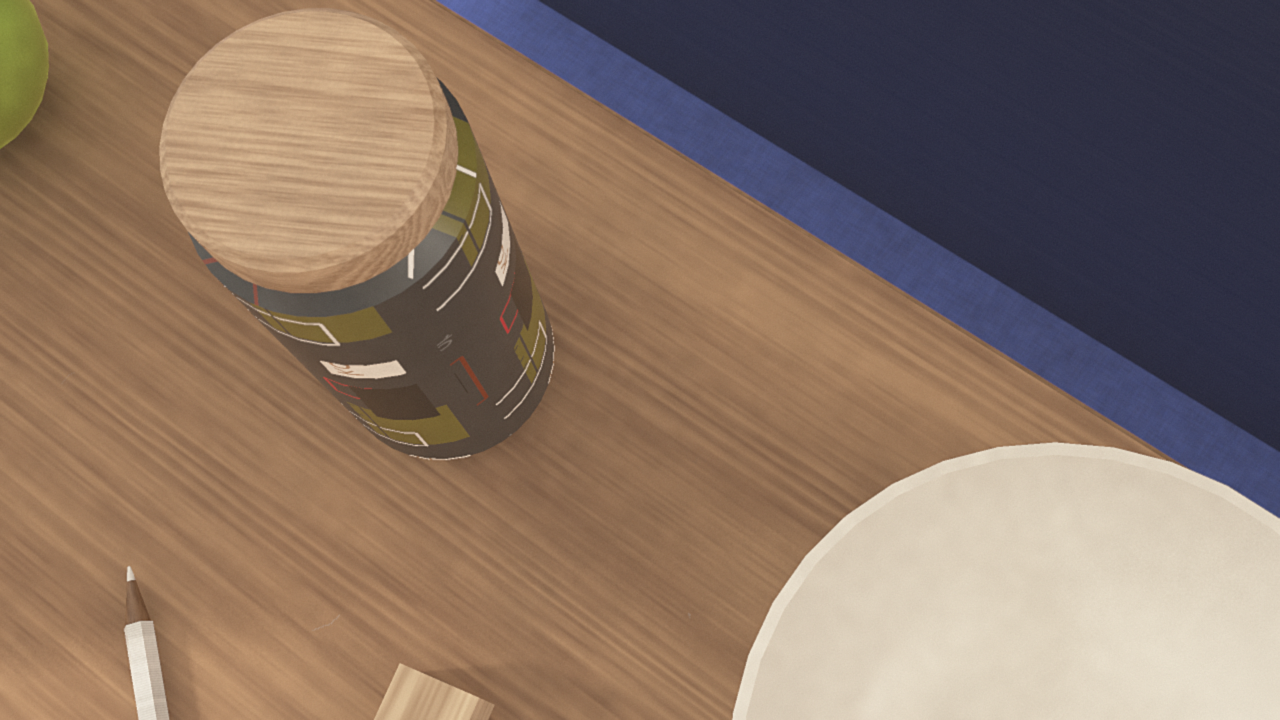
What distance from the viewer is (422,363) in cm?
32.1

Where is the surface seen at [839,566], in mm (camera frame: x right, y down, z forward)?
(48, 50, 347)

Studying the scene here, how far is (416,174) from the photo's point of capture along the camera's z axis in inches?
10.62

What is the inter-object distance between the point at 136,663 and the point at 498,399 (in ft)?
0.40

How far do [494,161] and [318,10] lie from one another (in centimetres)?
14.9

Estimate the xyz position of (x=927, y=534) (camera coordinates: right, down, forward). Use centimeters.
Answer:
(7.2, 4.3, 35.7)

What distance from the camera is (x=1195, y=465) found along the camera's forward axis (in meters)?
1.00

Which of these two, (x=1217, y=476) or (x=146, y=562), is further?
(x=1217, y=476)

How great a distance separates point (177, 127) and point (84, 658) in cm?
18.4

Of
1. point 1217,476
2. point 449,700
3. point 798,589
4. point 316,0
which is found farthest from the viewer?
point 1217,476

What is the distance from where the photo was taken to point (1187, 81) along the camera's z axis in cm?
71.7

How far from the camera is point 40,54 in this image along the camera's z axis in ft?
1.38

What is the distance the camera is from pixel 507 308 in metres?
0.34

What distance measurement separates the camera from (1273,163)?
72.9cm

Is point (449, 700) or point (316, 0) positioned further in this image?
point (316, 0)

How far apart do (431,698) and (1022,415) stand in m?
0.18

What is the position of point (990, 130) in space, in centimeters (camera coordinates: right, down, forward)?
(21.5, -14.1, 87.9)

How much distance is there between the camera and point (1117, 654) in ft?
1.21

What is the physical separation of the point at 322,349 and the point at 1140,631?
216 mm

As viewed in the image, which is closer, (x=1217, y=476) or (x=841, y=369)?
(x=841, y=369)

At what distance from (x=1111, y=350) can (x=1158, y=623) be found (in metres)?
0.70

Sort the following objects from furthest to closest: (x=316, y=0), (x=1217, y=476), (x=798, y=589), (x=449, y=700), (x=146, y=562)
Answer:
(x=1217, y=476), (x=316, y=0), (x=146, y=562), (x=449, y=700), (x=798, y=589)

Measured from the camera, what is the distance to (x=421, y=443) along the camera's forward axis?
1.247 ft
